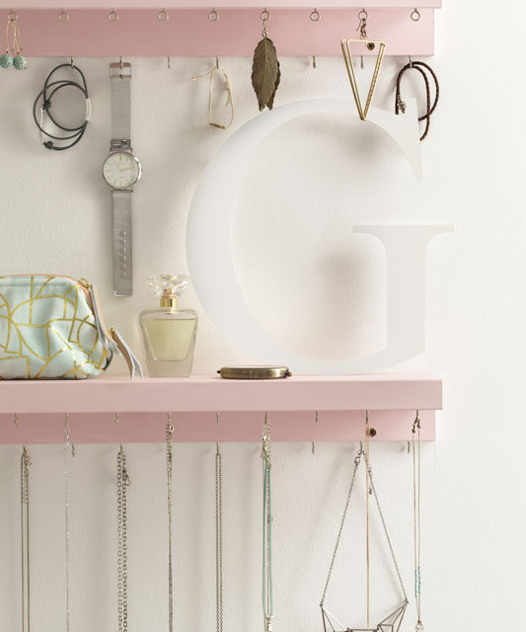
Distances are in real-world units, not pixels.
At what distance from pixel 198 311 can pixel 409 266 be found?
262mm

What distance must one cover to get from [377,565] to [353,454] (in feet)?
0.47

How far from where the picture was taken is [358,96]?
53.7 inches

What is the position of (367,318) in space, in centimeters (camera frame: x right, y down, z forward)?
(13, 0, 137)

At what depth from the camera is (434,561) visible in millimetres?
1375

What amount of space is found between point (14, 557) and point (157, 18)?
26.7 inches

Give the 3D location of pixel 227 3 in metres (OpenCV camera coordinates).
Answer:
(-0.04, -0.35, 1.26)

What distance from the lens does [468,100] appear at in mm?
1373

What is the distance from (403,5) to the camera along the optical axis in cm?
125

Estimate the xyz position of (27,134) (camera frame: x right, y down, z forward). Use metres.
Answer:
(-0.29, -0.22, 1.37)

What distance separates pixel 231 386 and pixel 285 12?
0.45 m

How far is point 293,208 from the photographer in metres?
1.38

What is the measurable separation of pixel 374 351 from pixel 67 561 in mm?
460

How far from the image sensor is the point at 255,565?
1374mm

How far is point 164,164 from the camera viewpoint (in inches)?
53.9

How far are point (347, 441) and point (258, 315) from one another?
0.19 m

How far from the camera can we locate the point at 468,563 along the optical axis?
137 centimetres

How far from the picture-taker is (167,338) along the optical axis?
1.28 m
